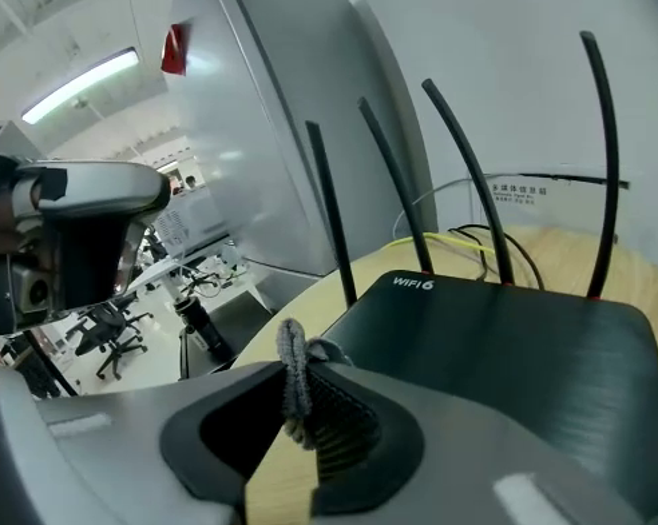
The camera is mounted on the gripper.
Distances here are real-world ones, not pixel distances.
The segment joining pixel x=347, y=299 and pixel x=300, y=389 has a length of 12.3 cm.
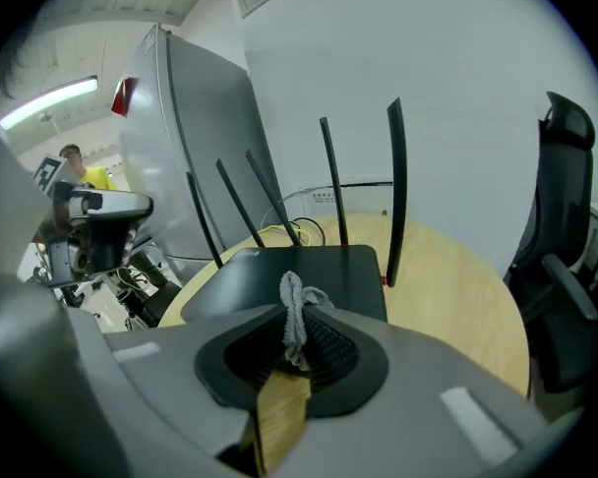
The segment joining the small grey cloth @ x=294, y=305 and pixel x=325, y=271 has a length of 8.6 cm.
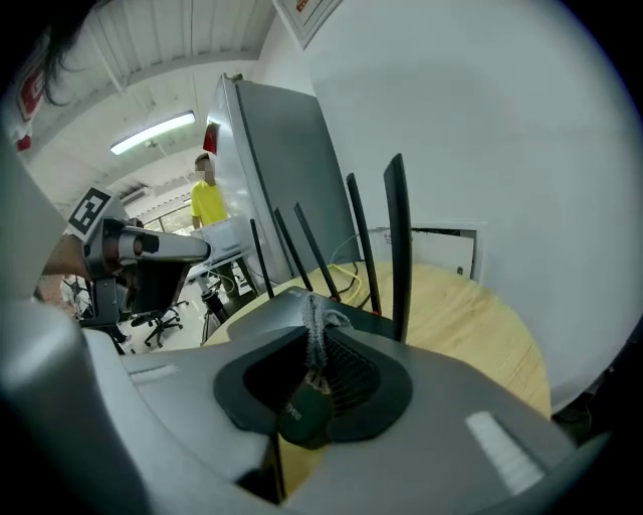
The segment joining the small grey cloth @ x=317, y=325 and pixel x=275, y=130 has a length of 65.0 cm.
